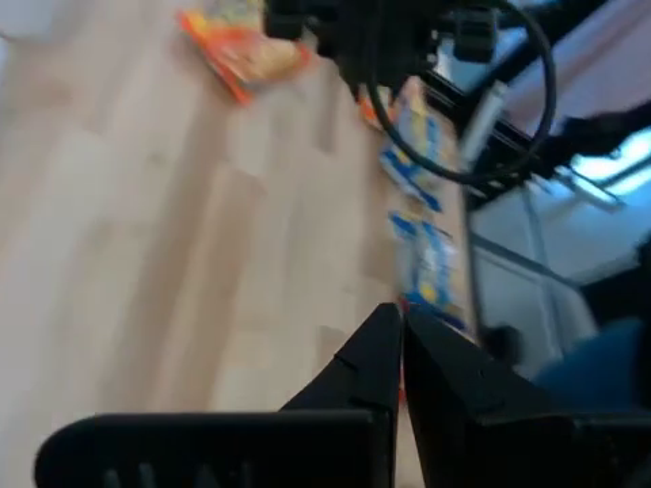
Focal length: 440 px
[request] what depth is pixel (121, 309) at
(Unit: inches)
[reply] 14.1 inches
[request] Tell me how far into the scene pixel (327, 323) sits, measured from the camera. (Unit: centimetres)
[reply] 45.7 centimetres
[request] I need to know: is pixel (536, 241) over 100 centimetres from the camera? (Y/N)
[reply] Y
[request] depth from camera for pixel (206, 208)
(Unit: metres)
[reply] 0.442 metres
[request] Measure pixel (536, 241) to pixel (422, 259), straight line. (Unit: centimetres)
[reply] 213.8 centimetres
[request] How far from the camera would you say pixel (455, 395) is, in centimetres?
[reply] 6.3 centimetres
